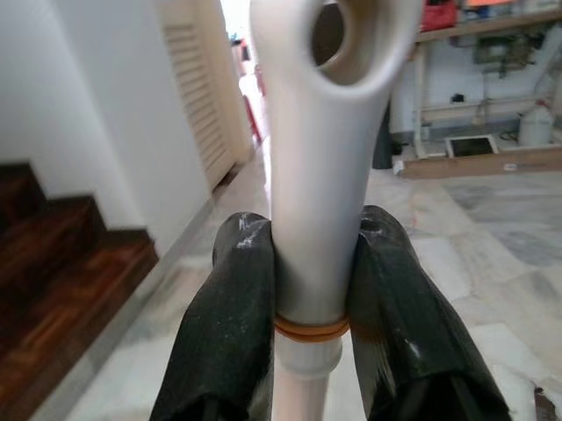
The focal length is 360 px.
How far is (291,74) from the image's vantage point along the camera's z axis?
0.200 feet

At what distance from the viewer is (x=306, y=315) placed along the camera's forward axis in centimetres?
8.8

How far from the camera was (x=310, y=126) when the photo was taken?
64mm

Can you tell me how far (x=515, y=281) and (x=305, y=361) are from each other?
48.90 inches

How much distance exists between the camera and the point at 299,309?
0.09 m

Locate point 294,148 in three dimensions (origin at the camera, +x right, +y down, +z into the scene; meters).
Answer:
(0.002, -0.011, 0.068)

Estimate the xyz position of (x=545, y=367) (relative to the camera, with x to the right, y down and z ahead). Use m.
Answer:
(0.648, 0.395, 0.887)

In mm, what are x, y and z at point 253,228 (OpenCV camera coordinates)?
(-7, 4, 81)

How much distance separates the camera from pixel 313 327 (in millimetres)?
89

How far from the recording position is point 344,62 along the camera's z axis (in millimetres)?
73

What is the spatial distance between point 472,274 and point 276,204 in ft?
4.13

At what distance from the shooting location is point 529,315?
99.7 centimetres

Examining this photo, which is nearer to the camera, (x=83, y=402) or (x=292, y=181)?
(x=292, y=181)

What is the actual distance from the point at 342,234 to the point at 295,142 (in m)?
0.02

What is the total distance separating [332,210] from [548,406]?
1.04m

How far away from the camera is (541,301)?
1.03 m

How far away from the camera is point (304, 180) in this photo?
70mm

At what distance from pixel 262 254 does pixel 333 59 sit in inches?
1.70

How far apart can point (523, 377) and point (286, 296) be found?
3.466 feet

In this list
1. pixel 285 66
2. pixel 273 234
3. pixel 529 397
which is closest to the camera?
pixel 285 66

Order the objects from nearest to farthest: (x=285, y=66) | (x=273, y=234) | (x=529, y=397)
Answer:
(x=285, y=66), (x=273, y=234), (x=529, y=397)

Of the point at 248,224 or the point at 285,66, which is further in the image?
the point at 248,224

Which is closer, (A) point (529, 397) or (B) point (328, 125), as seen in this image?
(B) point (328, 125)
